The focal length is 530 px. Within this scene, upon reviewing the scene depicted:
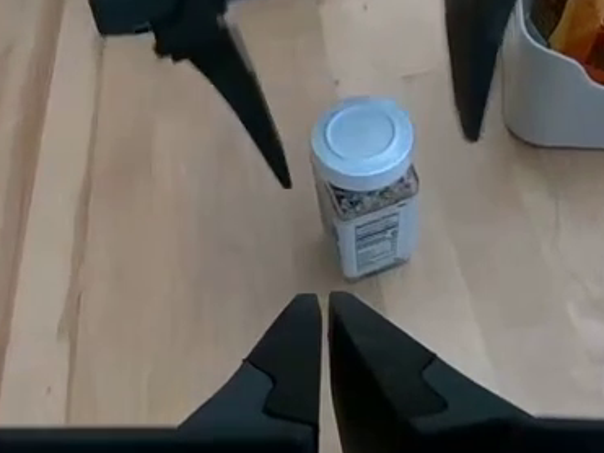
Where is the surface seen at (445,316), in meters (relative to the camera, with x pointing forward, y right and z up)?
(0.294, 0.078, -0.050)

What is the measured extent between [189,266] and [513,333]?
0.19 meters

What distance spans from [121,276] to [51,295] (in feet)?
0.16

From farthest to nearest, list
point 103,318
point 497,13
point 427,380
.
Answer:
point 103,318 > point 497,13 > point 427,380

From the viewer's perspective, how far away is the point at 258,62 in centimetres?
41.4

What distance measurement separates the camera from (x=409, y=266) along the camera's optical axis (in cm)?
31.1

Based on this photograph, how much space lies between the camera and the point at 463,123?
0.738 feet

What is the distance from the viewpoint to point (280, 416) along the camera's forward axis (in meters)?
0.06

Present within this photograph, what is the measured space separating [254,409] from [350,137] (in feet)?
0.59

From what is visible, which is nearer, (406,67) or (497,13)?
(497,13)

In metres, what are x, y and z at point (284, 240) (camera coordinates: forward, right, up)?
(0.331, -0.012, -0.009)

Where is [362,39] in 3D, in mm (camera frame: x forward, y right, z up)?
(410, 46, 144)

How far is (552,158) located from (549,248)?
63 millimetres

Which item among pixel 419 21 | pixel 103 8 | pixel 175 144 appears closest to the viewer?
pixel 103 8

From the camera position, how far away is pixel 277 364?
7.3cm

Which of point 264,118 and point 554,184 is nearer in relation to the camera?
point 264,118

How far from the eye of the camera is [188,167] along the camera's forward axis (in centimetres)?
37.0

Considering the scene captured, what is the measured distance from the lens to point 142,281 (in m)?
0.33

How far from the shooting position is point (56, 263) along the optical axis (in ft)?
1.13

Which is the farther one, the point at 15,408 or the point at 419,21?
the point at 419,21

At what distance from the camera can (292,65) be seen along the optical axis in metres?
0.41

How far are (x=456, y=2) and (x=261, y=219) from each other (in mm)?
176

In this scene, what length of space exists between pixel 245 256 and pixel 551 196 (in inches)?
7.39
